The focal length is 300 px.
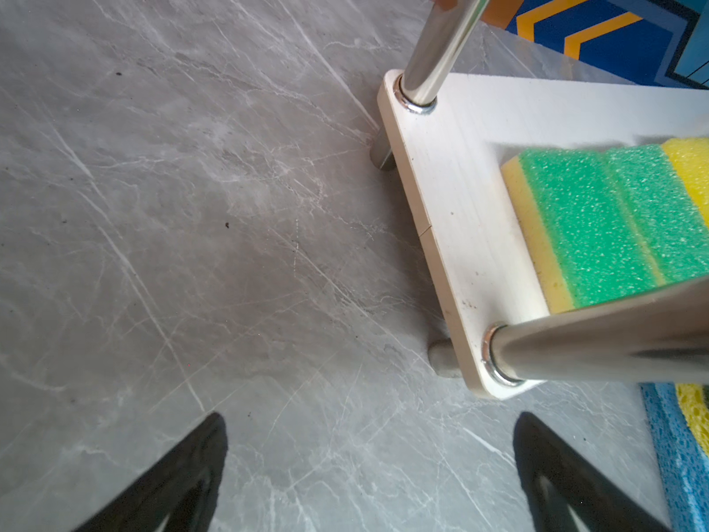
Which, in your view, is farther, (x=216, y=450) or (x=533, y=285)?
(x=533, y=285)

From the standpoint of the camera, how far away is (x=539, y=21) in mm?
381

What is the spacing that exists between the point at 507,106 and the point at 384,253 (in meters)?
0.14

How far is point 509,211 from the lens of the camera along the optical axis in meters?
0.18

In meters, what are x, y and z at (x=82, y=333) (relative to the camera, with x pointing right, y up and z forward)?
(-0.145, -0.034, 0.169)

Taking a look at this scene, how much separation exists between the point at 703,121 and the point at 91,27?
0.57 m

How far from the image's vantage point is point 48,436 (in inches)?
6.06

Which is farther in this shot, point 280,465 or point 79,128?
point 79,128

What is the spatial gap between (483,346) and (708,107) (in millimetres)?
418

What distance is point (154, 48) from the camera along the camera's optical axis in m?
0.23

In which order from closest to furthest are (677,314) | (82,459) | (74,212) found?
(677,314), (82,459), (74,212)

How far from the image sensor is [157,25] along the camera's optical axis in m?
0.24

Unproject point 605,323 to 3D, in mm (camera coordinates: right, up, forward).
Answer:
(87, -19, 99)

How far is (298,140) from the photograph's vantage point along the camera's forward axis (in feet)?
0.78

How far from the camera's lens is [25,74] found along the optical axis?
0.663 ft

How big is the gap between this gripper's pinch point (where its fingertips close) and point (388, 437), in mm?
110

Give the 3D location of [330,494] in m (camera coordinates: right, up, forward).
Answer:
(-0.013, -0.122, 0.174)

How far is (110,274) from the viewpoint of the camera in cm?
18.0

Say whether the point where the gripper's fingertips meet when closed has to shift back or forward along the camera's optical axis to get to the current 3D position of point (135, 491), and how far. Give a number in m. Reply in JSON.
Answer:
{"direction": "back", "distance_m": 0.028}

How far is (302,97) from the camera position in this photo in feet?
0.83

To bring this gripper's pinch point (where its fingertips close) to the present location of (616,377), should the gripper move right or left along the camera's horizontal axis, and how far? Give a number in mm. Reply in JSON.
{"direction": "right", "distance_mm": 86}

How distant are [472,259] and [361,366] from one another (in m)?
0.10

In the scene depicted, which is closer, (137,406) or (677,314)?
(677,314)

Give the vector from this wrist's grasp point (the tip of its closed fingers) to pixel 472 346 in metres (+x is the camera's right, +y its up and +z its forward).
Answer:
(0.056, 0.011, 0.055)

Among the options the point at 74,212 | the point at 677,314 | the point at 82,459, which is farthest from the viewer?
the point at 74,212

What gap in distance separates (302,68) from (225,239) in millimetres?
162

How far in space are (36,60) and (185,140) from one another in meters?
0.10
